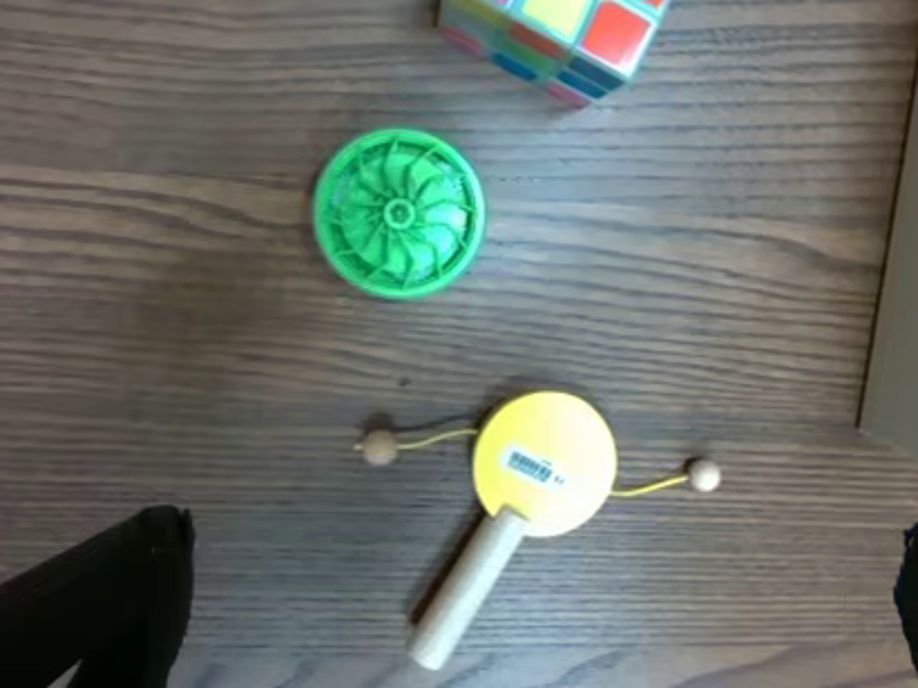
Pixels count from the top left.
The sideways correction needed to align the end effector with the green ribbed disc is 0.044 m to the left.
